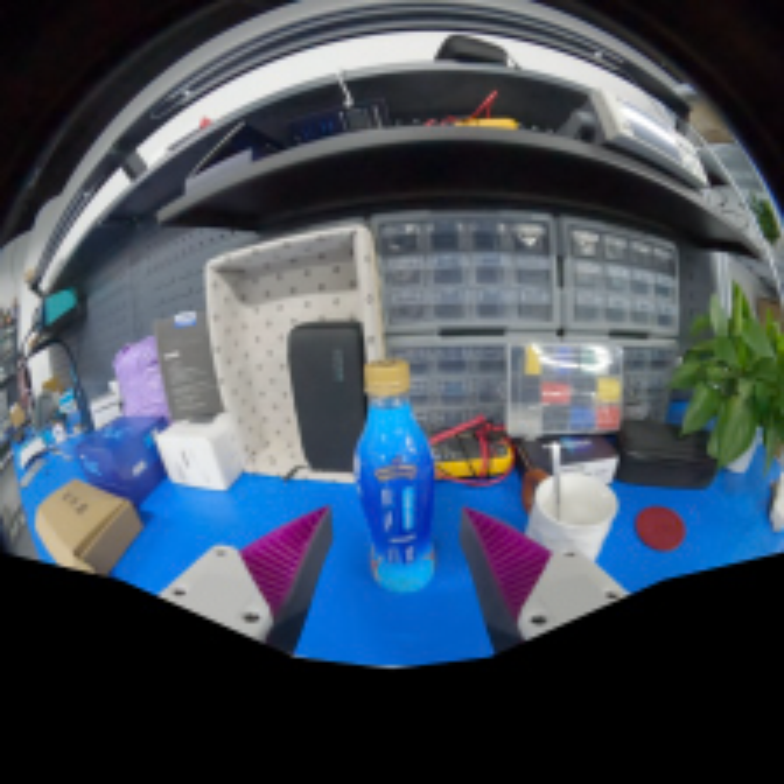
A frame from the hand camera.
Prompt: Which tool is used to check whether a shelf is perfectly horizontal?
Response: A spirit level

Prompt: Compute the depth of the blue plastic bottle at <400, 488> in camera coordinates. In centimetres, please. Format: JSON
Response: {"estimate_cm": 20.7}

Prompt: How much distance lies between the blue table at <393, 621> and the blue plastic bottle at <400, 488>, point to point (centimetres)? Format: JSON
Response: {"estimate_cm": 15.1}

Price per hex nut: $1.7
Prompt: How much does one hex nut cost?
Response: One hex nut costs $1.7.

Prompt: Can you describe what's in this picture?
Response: A wide-angle view of a cluttered blue workbench shows a bottle between two gripper fingers, with boxes, a mug, a plant and clear-fronted storage drawers around it.

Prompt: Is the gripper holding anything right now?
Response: No, its fingers are open and not touching anything.

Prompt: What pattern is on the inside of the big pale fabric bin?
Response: Small dark dots

